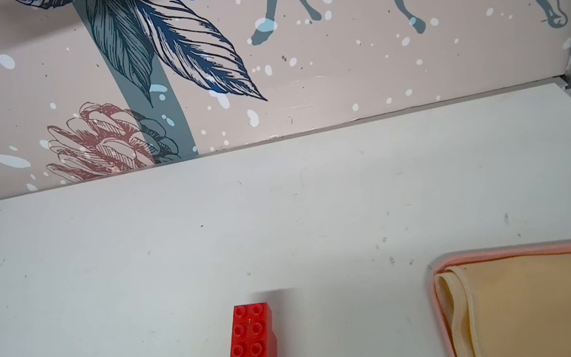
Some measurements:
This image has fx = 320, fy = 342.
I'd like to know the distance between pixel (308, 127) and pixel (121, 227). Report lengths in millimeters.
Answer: roughly 328 millimeters
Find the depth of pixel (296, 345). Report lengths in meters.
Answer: roughly 0.293 meters
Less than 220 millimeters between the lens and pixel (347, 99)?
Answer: nope
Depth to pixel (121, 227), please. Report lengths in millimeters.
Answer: roughly 453 millimeters
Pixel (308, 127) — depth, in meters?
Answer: roughly 0.543 meters
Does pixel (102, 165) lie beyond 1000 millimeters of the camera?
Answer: nope
